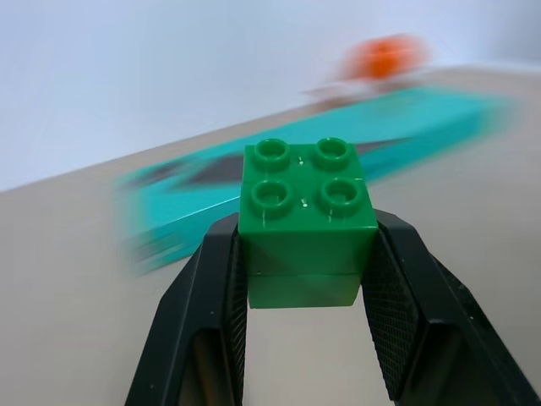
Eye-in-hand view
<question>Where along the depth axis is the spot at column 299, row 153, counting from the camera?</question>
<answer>9.6 cm.</answer>
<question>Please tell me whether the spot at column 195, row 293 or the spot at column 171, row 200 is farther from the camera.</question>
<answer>The spot at column 171, row 200.</answer>
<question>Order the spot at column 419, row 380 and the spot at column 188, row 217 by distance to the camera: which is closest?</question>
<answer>The spot at column 419, row 380.</answer>
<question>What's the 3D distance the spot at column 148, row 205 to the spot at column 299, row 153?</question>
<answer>23.6 cm.</answer>
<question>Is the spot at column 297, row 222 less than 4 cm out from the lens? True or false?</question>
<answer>False.</answer>
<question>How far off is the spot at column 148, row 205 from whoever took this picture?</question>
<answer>30.0 cm.</answer>
